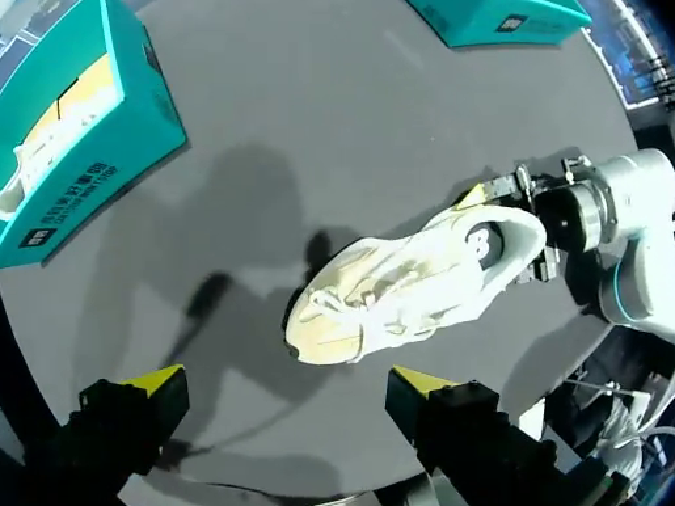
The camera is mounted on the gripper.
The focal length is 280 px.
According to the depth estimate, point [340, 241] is 31.9 cm from the camera.
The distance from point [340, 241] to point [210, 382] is 25.5 cm.
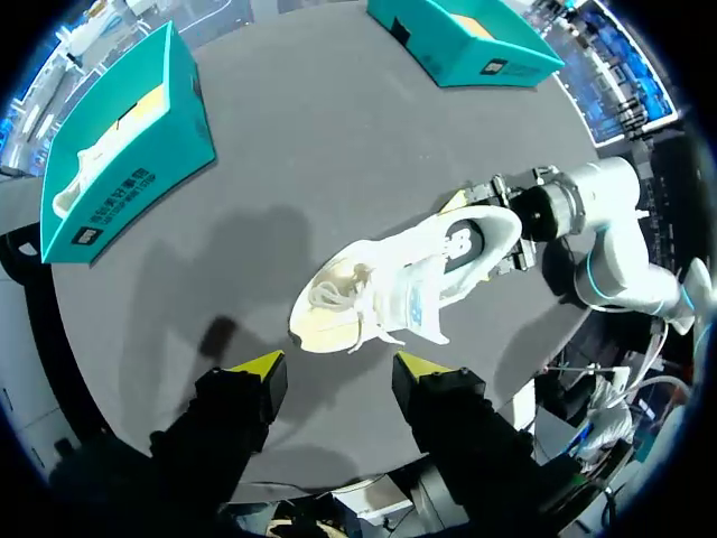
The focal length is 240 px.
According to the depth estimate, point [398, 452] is 32.5 cm from the camera.
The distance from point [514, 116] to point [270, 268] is 55.9 cm.
